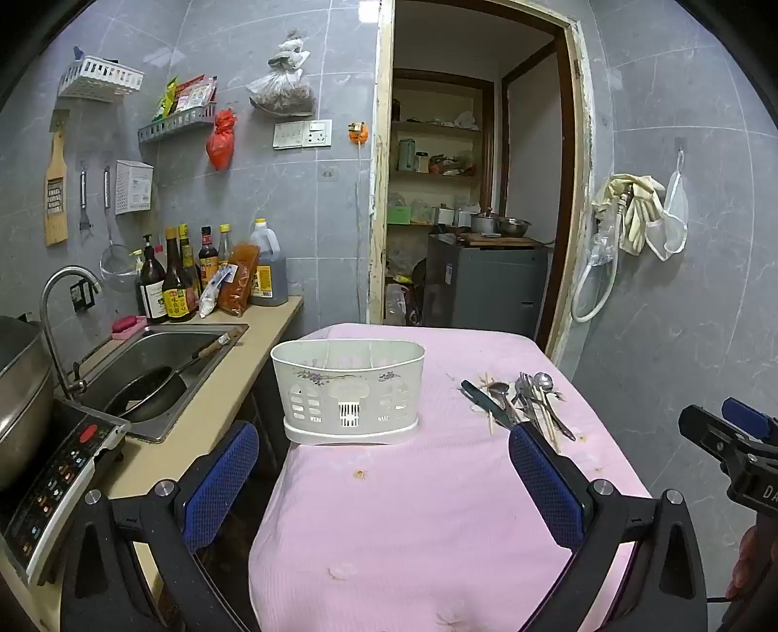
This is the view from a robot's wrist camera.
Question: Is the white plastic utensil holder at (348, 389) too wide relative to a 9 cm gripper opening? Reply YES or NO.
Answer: YES

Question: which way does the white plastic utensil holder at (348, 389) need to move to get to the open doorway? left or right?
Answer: right

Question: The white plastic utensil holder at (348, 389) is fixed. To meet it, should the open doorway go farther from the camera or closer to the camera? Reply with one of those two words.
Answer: closer

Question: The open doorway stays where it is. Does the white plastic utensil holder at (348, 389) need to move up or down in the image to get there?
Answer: up

